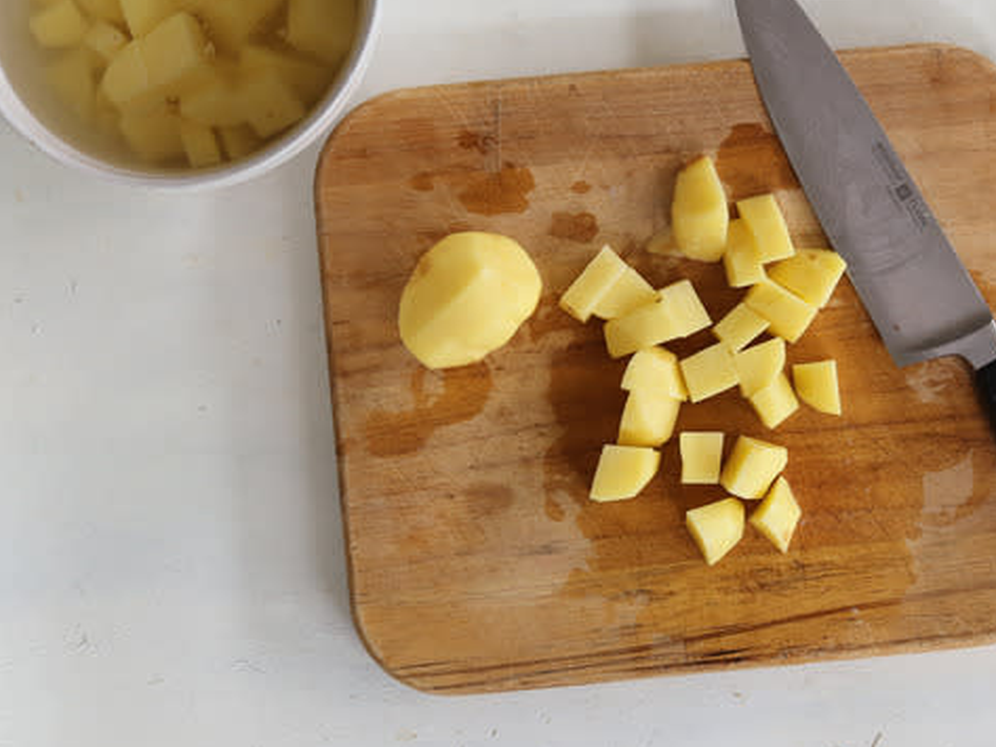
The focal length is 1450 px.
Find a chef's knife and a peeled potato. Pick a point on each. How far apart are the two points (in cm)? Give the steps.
Chef's knife: at (914, 264), depth ~ 64.4 cm
Peeled potato: at (466, 299), depth ~ 60.8 cm
Offset in the image plane ~ 19.5 cm
Depth offset = 64.4 - 60.8 = 3.6 cm
Total distance = sqrt(offset in the image plane**2 + depth offset**2) = sqrt(19.5**2 + 3.6**2) = 19.8 cm
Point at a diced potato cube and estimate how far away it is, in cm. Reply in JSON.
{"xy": [158, 64], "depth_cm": 58.4}
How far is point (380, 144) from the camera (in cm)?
65.0
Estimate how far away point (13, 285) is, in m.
0.682
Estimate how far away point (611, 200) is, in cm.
65.3
